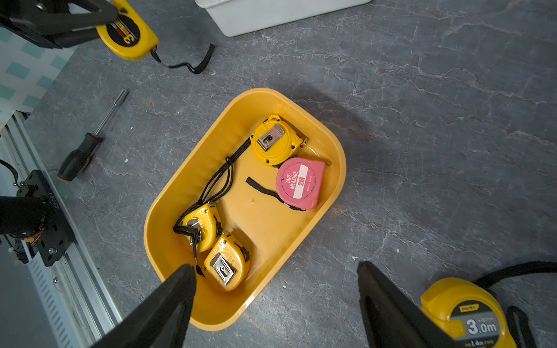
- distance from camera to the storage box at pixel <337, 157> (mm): 200
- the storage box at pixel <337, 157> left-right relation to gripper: right
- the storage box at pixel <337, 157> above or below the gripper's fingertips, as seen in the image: above
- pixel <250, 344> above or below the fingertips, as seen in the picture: below
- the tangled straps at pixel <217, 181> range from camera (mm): 297
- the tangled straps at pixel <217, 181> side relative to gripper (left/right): left
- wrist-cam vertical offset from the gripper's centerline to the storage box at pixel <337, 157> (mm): 8 up
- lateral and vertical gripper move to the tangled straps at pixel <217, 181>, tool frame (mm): 89 left, 61 down
